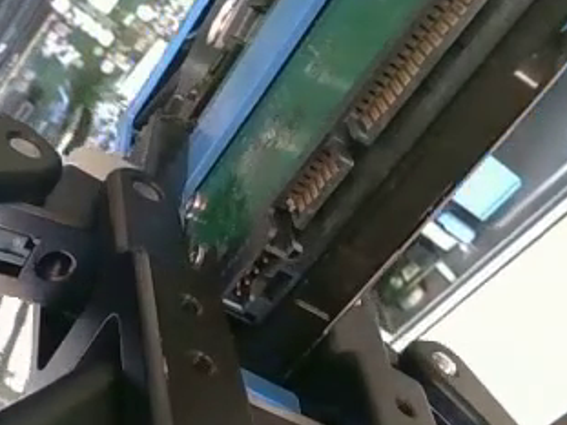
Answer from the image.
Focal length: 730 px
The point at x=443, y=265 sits 38 centimeters from the camera.
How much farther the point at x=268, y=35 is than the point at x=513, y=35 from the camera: 3 centimeters.
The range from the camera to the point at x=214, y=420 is 8 centimeters.
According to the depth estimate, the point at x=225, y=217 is 12 centimeters from the camera.
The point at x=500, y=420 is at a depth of 11 centimeters.
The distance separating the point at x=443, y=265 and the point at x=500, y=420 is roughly 27 centimeters.
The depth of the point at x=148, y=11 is 43 centimeters.
